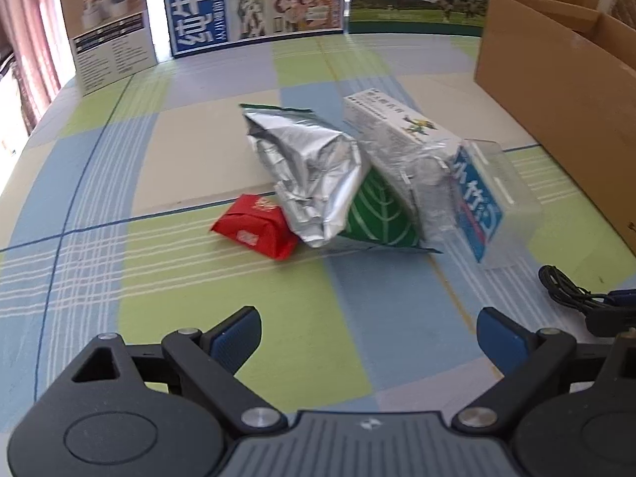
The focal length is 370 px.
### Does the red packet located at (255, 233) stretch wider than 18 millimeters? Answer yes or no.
yes

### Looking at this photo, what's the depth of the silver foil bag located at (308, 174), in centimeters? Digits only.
26.1

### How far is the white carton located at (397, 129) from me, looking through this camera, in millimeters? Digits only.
312

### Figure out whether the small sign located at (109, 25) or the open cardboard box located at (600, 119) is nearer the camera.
open cardboard box

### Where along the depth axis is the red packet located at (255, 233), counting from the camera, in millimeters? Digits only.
241

